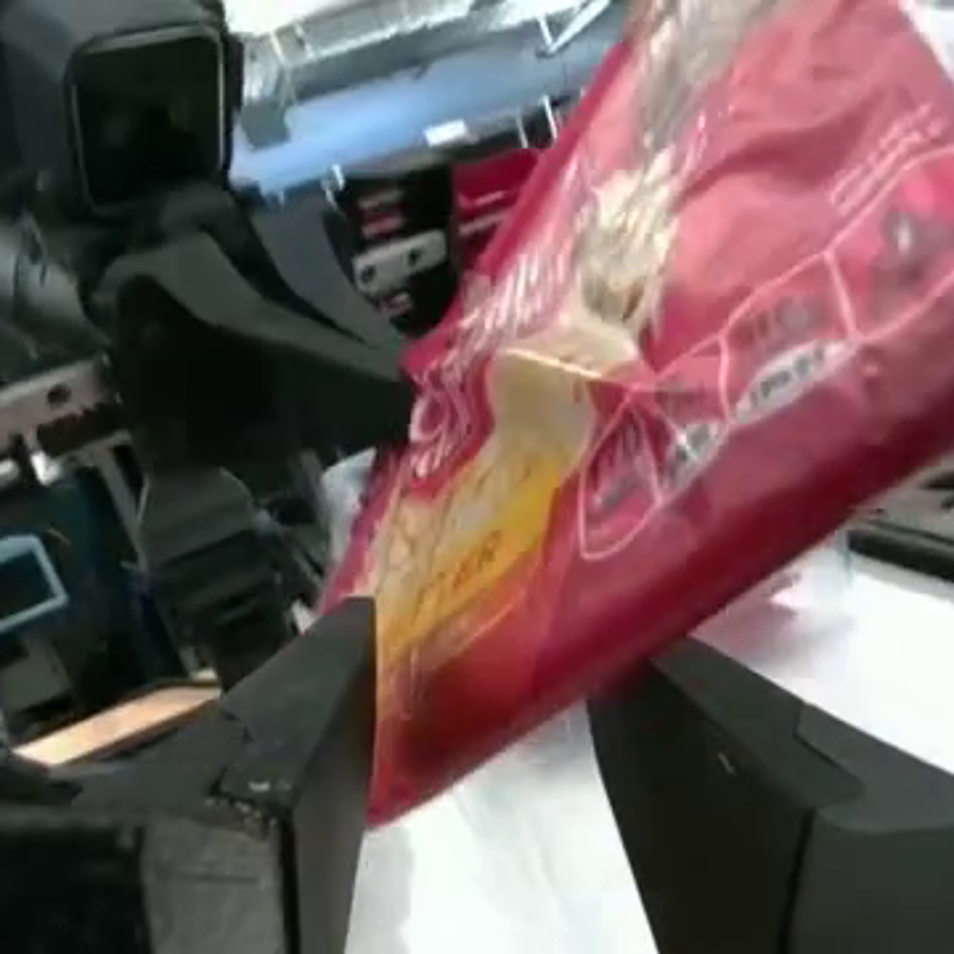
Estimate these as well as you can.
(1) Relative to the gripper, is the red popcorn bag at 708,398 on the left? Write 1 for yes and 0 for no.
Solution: 0
